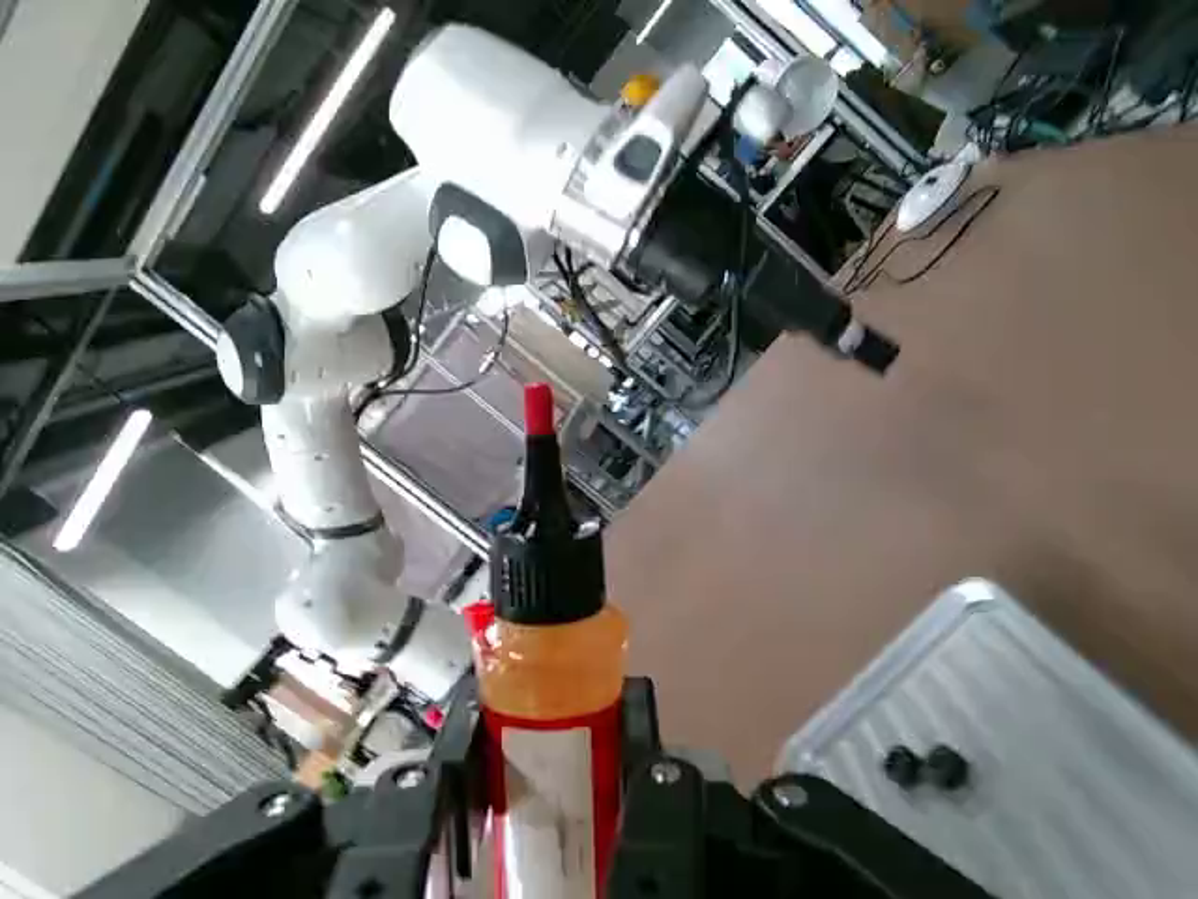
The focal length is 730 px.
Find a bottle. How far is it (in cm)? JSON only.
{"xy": [555, 641], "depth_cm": 12.5}
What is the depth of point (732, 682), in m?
0.67
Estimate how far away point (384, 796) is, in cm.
10.4
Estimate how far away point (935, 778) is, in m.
0.39
